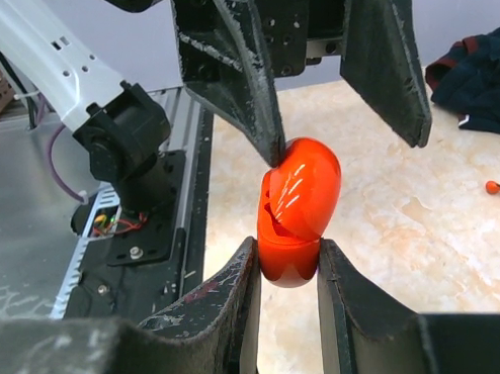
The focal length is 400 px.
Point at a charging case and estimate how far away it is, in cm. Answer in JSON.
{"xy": [297, 209], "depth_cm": 11.7}
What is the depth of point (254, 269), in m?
0.122
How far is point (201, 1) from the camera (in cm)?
15.9
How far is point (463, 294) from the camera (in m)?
0.368
